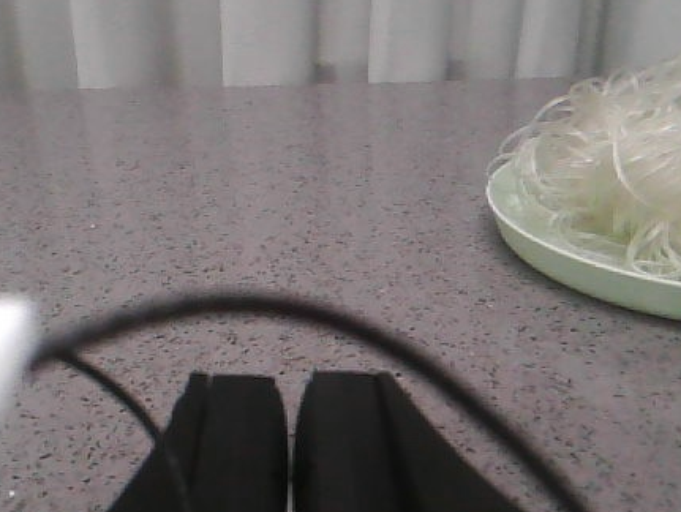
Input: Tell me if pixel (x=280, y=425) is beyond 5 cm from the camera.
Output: yes
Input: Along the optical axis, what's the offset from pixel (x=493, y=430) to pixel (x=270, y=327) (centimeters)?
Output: 10.7 cm
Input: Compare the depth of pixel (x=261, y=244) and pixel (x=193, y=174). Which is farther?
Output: pixel (x=193, y=174)
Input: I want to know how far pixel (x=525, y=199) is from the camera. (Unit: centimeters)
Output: 38.5 cm
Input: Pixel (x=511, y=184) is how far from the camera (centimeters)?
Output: 41.5 cm
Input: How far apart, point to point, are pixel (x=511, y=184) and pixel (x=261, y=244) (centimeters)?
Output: 13.7 cm
